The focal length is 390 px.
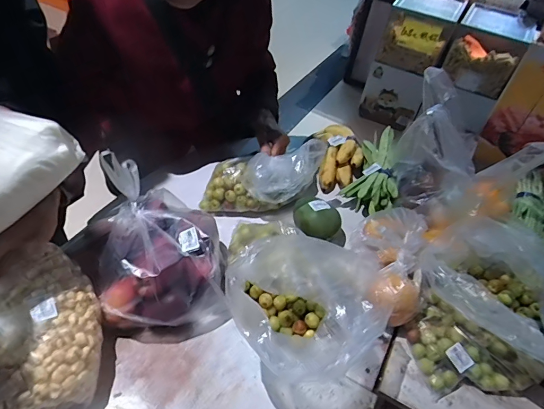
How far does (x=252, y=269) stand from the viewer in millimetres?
659

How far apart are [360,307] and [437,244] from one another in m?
0.235

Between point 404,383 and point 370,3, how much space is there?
7.657ft

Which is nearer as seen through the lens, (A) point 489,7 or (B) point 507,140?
(A) point 489,7

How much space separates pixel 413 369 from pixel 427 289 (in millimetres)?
134

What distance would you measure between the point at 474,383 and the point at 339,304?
257 mm

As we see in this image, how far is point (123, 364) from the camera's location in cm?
61.4

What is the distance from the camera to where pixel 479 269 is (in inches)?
28.68

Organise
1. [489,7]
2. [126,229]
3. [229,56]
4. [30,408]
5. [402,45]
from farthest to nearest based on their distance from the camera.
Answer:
1. [402,45]
2. [489,7]
3. [229,56]
4. [126,229]
5. [30,408]

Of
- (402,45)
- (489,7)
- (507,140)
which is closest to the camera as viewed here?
(489,7)

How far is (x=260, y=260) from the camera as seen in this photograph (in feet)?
2.151

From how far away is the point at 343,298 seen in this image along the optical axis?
612 mm

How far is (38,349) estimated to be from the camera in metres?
0.510

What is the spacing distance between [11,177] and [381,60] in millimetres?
2316

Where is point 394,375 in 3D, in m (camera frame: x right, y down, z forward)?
(0.201, 0.279, 0.640)

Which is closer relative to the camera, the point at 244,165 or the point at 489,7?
the point at 244,165

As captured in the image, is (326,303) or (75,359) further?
(326,303)

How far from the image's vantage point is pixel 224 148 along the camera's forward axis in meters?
1.001

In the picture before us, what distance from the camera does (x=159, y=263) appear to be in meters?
0.616

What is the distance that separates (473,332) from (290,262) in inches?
12.80

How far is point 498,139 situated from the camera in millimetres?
2492

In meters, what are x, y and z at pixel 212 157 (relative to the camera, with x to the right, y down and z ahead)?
(-0.152, -0.120, 0.987)

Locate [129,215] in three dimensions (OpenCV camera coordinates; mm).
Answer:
(-252, 19, 682)
